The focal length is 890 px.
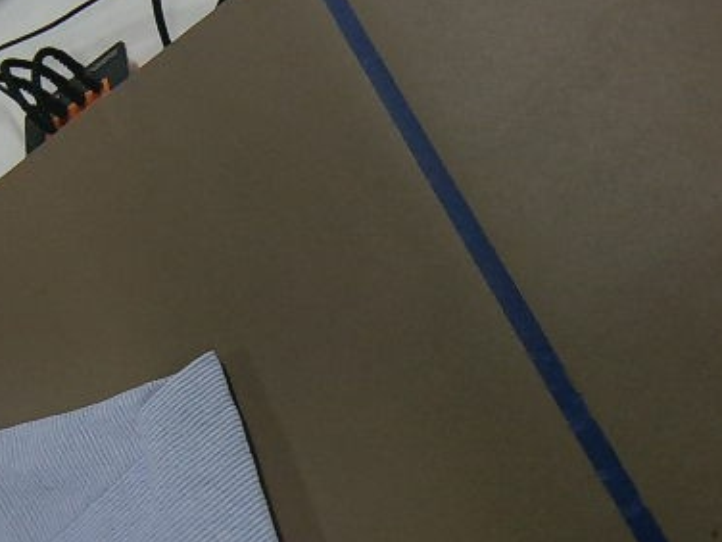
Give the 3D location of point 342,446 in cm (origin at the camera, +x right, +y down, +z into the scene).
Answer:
(-0.8, 7.8, 38.8)

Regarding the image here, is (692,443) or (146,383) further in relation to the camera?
(146,383)

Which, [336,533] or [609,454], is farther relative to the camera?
[336,533]

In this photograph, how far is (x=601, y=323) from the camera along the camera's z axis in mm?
361

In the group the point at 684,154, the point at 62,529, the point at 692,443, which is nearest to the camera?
the point at 692,443

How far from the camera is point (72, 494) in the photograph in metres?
0.43

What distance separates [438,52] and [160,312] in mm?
185

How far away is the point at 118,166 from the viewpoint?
478mm

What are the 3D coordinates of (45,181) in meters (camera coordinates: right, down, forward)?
(-0.176, -0.050, 0.495)

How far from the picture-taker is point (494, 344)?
37.5 centimetres

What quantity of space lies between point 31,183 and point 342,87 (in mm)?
191

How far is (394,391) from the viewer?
38.6cm

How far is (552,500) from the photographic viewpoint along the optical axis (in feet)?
1.15

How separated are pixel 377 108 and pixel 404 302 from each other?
9.7 centimetres

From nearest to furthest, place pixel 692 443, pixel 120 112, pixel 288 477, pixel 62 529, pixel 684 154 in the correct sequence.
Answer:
pixel 692 443 < pixel 684 154 < pixel 288 477 < pixel 62 529 < pixel 120 112

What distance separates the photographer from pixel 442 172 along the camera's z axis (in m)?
0.41

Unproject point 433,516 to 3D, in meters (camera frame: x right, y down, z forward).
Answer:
(0.030, 0.102, 0.366)

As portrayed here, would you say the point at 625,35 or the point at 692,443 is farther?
the point at 625,35

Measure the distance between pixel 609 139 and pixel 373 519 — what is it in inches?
7.47

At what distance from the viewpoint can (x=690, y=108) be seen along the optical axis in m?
0.37

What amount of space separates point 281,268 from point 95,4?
341 millimetres

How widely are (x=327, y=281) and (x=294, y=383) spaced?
4.9 cm

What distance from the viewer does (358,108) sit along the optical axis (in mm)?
430
